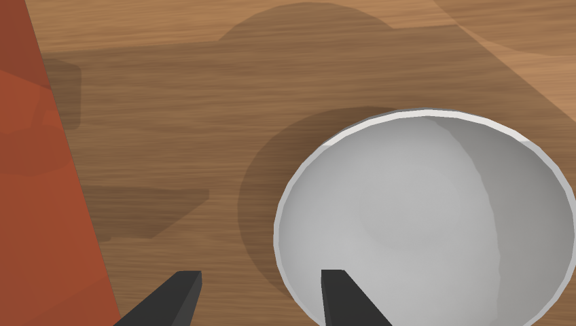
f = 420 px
600 mm — is the bowl seen at (x=430, y=221) closer than that to the camera?
Yes
What is the distance between the camera and the surface at (x=391, y=83), in mm?
I'd say 240 mm.
For the log: distance between the bowl seen at (x=430, y=221) and the surface at (x=200, y=164), in mm?
Approximately 153 mm.
Can you tell how far the surface at (x=208, y=284) is from the camera, in mm?
Maybe 321 mm.
